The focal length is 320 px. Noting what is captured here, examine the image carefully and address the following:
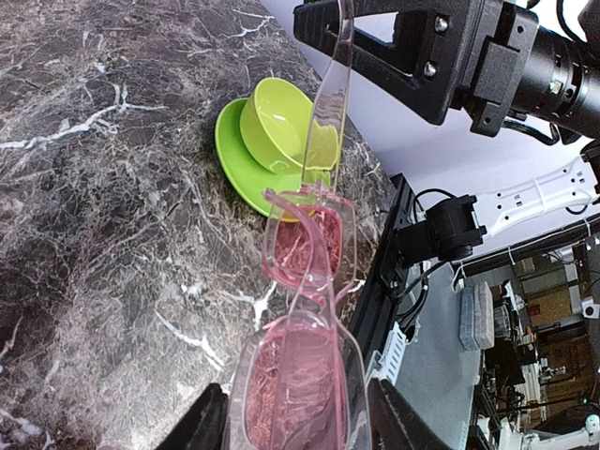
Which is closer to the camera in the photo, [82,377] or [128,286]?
[82,377]

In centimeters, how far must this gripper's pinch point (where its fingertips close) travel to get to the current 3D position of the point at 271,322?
19.8

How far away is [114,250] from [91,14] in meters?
0.249

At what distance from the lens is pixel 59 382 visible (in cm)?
14.7

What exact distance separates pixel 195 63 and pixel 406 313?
46.2cm

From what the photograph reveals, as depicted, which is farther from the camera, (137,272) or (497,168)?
(497,168)

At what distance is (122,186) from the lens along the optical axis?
0.224 metres

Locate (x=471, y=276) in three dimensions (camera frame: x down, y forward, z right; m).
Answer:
(0.125, 0.719, 0.451)

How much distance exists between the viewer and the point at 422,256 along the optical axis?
474mm

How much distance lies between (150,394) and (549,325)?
17.057 ft

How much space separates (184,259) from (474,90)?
22.6 cm

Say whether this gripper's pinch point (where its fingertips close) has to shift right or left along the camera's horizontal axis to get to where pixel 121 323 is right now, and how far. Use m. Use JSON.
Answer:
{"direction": "left", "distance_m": 0.119}

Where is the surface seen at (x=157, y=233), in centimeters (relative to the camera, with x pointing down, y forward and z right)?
(0.6, 23.6, -10.4)

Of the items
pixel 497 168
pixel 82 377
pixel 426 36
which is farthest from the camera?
pixel 497 168

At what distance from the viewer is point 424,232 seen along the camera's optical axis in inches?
18.31

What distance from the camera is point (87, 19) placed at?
0.231 m

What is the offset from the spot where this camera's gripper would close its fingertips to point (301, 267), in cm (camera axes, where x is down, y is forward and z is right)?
(-3.7, 4.2, 0.2)

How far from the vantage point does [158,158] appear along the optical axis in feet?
0.840

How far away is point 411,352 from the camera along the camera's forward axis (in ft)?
1.475

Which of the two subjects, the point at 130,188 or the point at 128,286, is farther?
the point at 130,188

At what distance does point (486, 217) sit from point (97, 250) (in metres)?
0.451

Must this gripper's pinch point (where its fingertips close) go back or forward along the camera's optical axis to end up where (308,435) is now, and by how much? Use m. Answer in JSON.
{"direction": "back", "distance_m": 0.017}

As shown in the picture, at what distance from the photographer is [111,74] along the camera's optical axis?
0.789ft

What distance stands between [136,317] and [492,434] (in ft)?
3.163

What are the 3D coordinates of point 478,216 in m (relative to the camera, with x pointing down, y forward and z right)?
(-0.014, 0.399, 0.261)

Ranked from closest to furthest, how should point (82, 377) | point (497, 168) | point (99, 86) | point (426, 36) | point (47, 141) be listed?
point (426, 36) → point (82, 377) → point (47, 141) → point (99, 86) → point (497, 168)

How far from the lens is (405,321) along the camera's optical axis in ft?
1.535
